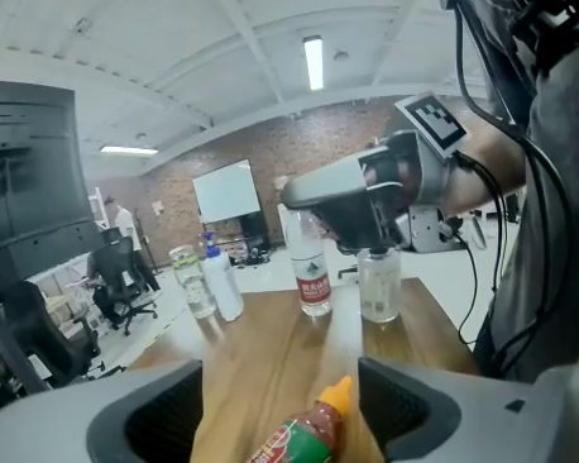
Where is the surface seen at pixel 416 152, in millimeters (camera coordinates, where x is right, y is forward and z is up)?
(120, 162, 78)

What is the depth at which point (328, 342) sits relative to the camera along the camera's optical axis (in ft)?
0.926

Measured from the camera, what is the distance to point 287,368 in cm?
24.5

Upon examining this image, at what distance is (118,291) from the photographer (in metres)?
1.932

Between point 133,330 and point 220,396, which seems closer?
point 220,396

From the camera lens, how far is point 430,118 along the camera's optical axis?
163 millimetres

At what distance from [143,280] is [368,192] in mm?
3203

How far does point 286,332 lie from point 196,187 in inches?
179.29

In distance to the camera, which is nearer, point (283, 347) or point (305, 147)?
point (283, 347)

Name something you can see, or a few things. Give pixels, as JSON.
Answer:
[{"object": "clear container", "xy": [381, 286]}, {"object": "water bottle", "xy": [314, 266]}]

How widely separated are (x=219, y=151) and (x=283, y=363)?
522.9 centimetres

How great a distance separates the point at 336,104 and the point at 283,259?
3.726m

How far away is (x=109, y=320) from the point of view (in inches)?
84.85

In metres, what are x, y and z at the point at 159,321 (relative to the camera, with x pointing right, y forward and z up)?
(-1.816, 2.145, -1.206)

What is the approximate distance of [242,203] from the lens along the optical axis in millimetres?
4052

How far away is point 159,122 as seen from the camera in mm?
3636

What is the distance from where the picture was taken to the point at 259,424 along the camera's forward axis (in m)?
0.166

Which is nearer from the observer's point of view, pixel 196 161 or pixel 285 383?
pixel 285 383
